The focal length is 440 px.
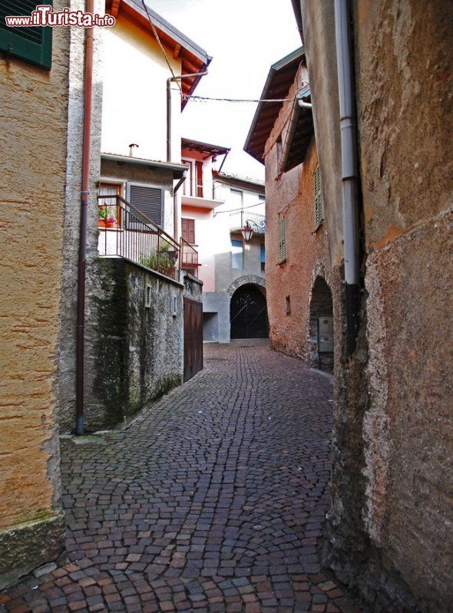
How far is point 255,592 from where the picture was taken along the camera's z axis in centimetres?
229

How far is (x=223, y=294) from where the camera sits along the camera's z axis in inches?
933

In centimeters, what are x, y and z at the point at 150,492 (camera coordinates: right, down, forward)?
(-63, 153, 359)

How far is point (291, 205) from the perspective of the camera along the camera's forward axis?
13.9 metres

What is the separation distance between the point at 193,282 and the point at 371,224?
9.23 m

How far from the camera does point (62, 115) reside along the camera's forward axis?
275 centimetres

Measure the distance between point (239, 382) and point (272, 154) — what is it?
10715mm

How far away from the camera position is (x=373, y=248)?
226 centimetres

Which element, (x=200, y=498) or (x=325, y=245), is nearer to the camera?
(x=200, y=498)

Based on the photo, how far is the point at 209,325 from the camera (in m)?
23.6

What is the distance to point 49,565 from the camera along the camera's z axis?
253 cm

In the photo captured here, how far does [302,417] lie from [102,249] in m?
4.98

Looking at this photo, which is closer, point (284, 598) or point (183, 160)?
point (284, 598)

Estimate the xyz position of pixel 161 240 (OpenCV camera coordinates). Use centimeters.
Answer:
(-133, -135, 894)

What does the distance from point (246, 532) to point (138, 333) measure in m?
3.77

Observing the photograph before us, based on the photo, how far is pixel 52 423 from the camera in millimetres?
2615

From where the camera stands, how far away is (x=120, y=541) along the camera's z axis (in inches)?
112

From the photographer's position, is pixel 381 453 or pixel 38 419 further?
pixel 38 419

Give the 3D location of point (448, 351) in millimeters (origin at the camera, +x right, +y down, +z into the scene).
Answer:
(792, 161, 1556)

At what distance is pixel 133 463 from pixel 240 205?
23.1 meters

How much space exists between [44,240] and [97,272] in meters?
3.05

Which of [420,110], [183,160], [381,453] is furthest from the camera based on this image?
[183,160]

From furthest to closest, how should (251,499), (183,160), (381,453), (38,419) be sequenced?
1. (183,160)
2. (251,499)
3. (38,419)
4. (381,453)
